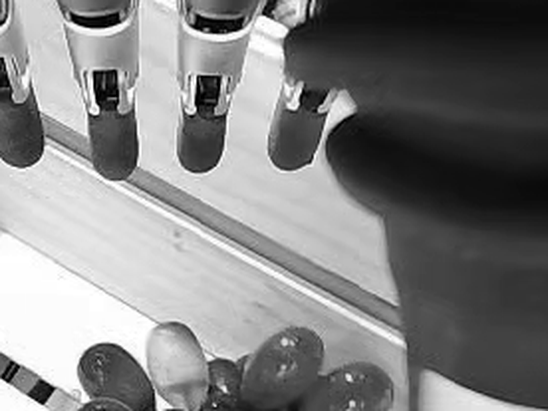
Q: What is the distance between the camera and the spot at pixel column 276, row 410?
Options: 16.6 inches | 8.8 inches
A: 8.8 inches
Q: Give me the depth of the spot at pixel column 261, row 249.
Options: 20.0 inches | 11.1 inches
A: 11.1 inches
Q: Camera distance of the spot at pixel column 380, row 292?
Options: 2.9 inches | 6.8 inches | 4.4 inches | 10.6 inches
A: 10.6 inches
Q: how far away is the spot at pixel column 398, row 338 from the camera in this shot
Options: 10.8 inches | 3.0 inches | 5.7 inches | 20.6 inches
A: 10.8 inches
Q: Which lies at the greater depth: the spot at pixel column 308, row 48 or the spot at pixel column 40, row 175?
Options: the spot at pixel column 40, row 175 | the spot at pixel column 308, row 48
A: the spot at pixel column 40, row 175
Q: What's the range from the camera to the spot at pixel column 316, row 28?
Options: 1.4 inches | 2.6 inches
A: 2.6 inches
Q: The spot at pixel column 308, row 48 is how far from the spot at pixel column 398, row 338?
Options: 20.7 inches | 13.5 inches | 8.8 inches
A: 8.8 inches
